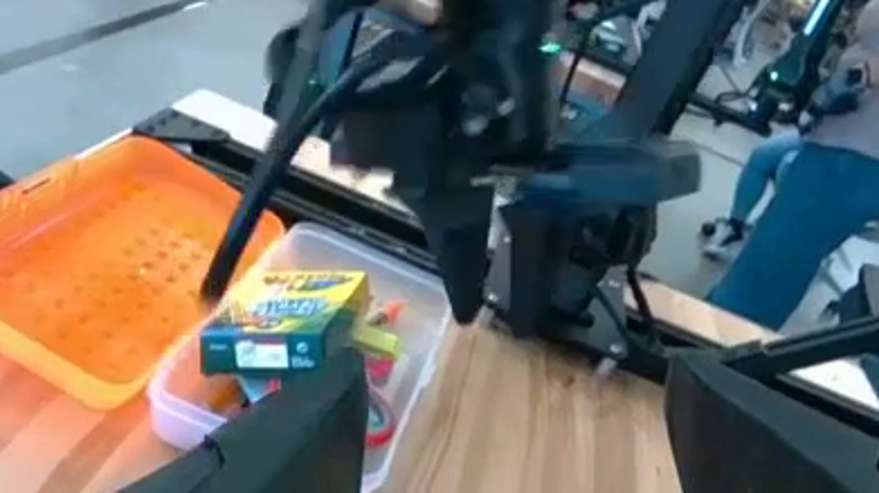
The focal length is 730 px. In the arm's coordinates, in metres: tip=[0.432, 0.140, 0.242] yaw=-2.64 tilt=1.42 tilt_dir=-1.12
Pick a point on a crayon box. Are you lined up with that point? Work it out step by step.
Crayon box: at (286, 318)
Where the gripper would land if lowered vertically: below the image
Gap right in the image: about -0.054 m
Gap up in the image: about 0.267 m
Image right, in the arm's axes = (cos(yaw), sin(yaw)) = (cos(-2.64), sin(-2.64)) = (-0.877, -0.481)
Image up, in the arm's axes = (-sin(yaw), cos(yaw)) = (0.481, -0.877)
Move = gap right * image right + gap up * image up = -0.054 * (-0.877, -0.481) + 0.267 * (0.481, -0.877) = (0.176, -0.208) m
Goal = tip + move = (0.432, 0.140) + (0.176, -0.208) = (0.608, -0.068) m
Length of the move = sqrt(0.176^2 + (-0.208)^2) = 0.272 m
Lined up (within 0.02 m)? 0.272 >= 0.02, so no
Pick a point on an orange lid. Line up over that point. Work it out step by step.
Orange lid: at (79, 266)
Where the gripper would land if lowered vertically: below the image
Gap right in the image: about -0.192 m
Gap up in the image: about 0.319 m
Image right, in the arm's axes = (cos(yaw), sin(yaw)) = (cos(-2.64), sin(-2.64)) = (-0.877, -0.481)
Image up, in the arm's axes = (-sin(yaw), cos(yaw)) = (0.481, -0.877)
Move = gap right * image right + gap up * image up = -0.192 * (-0.877, -0.481) + 0.319 * (0.481, -0.877) = (0.322, -0.187) m
Goal = tip + move = (0.432, 0.140) + (0.322, -0.187) = (0.754, -0.047) m
Length of the move = sqrt(0.322^2 + (-0.187)^2) = 0.372 m
Lined up to begin with (within 0.02 m)? 0.372 >= 0.02, so no
